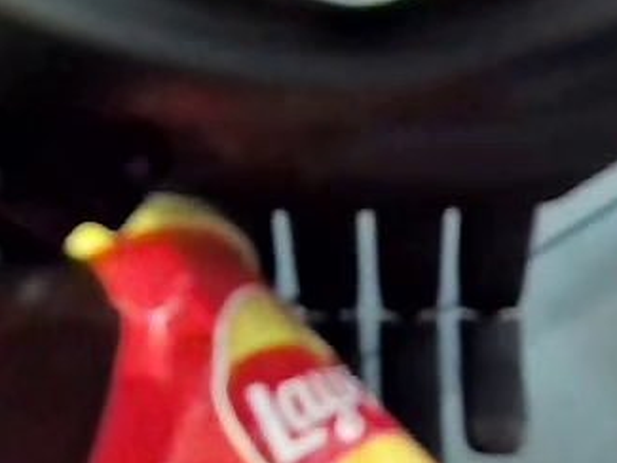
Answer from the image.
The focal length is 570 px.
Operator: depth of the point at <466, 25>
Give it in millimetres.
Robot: 52 millimetres
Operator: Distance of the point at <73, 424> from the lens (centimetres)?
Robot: 6.7 centimetres
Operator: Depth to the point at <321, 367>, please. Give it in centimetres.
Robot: 9.6 centimetres
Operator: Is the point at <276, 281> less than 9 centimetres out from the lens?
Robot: no
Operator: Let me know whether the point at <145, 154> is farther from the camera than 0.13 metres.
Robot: no
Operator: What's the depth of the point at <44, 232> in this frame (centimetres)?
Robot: 6.7 centimetres
